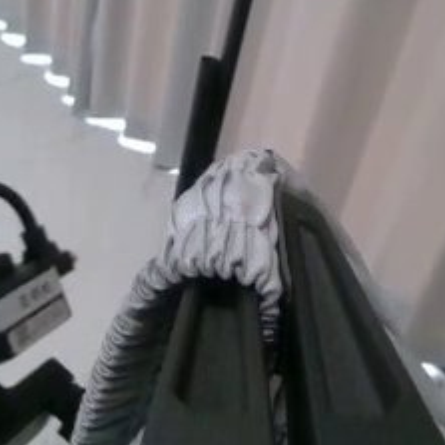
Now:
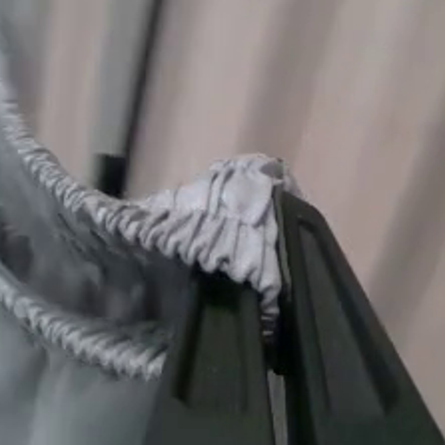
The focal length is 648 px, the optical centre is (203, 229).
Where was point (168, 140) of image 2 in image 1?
[258, 46]
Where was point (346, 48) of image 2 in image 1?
out of view
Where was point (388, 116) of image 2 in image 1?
out of view
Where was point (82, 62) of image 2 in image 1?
out of view
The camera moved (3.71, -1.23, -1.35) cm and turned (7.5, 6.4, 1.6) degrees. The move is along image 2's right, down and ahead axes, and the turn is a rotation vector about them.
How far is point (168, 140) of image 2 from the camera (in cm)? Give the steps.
In image 1: (258, 46)
Lens distortion: small
Corrected for the turn = (258, 46) rotated by (-7.5, -6.4, -1.6) degrees = (181, 135)
Parallax in x = 181 − 168 = 13 px
Pixels from centre = 181 − 203 = -22 px
Depth = (focal length × move right − pixels from centre × move ahead) ÷ parallax = (648 × 3.71 − (-22) × (-1.35)) ÷ 13 = (2404.08 − 29.7) ÷ 13 = 2374.38 ÷ 13 = 182.6 cm
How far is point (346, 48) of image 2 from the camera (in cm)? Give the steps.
In image 1: out of view, so can't triangulate
Depth ≈ 137.8 cm
